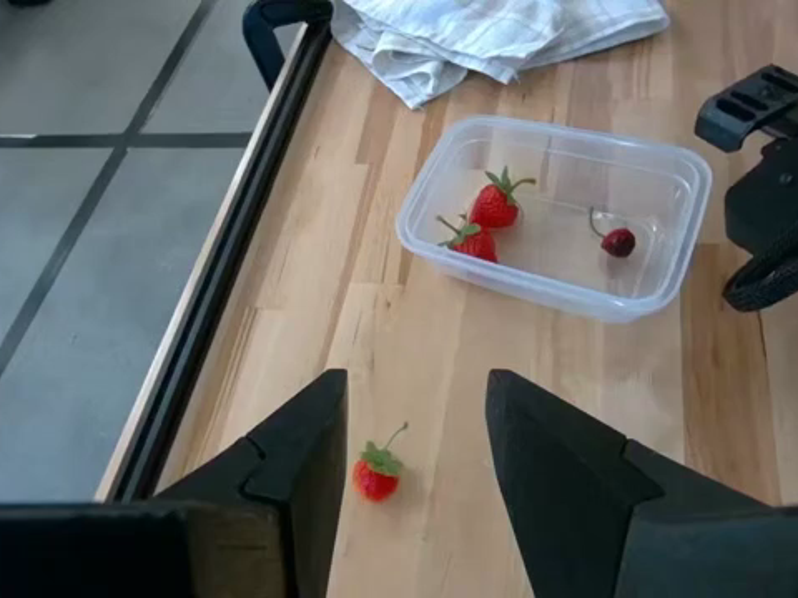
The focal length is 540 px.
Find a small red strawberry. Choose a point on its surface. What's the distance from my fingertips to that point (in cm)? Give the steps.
Where the fingertips would meet: pixel (428, 398), depth ≈ 11.0 cm
Small red strawberry: pixel (376, 472), depth ≈ 31.5 cm
Forward = object depth - fingertip depth = 31.5 - 11.0 = 20.5 cm
Right of the fingertips ≈ -1.1 cm
Down from the fingertips ≈ 7.9 cm
Straight-line distance = √(forward² + right² + down²) = √(20.5² + (-1.1)² + 7.9²) = 22.0 cm
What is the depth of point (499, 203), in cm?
38.7
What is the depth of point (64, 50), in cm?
251.9
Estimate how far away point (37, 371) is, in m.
1.582
